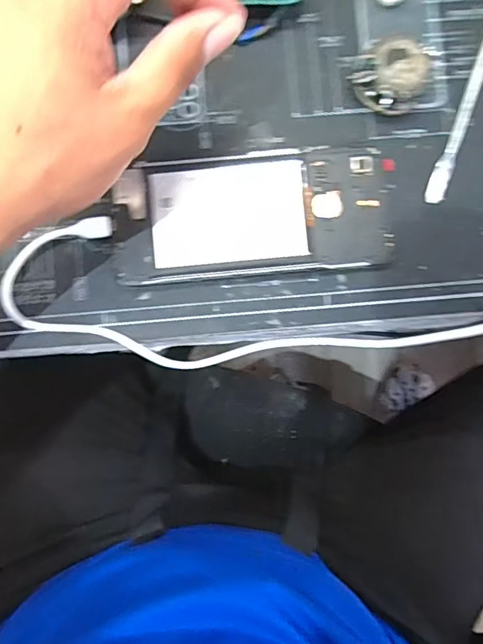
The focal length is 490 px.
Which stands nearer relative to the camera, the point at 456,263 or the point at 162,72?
the point at 162,72

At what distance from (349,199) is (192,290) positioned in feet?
0.340

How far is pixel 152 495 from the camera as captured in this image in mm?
428

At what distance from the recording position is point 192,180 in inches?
11.16

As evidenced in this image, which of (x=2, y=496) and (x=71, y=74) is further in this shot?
(x=2, y=496)

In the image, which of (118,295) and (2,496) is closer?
(118,295)

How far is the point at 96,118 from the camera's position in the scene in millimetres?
180

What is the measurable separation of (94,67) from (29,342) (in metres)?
0.165

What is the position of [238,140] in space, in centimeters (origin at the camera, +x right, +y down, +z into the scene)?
(-0.2, -10.8, 29.2)

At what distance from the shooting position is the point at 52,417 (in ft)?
1.554

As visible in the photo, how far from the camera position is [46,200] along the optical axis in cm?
19.1

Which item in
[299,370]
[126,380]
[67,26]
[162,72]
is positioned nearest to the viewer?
[67,26]

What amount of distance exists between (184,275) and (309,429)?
34.5 centimetres

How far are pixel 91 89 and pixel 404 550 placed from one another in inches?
17.43

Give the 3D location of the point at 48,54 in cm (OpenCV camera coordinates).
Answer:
(-6.5, -9.0, 16.5)

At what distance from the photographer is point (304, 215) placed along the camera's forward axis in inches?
11.07

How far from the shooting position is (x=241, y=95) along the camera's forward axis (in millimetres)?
293

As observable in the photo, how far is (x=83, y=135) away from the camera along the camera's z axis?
0.591ft

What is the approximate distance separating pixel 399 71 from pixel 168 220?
0.152m

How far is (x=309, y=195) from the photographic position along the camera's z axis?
0.282 metres

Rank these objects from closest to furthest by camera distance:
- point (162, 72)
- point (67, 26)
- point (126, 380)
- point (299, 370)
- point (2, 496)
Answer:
1. point (67, 26)
2. point (162, 72)
3. point (2, 496)
4. point (126, 380)
5. point (299, 370)

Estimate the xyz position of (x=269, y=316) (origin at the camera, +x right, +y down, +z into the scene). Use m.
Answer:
(0.016, -0.003, 0.287)

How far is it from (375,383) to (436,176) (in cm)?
81.2
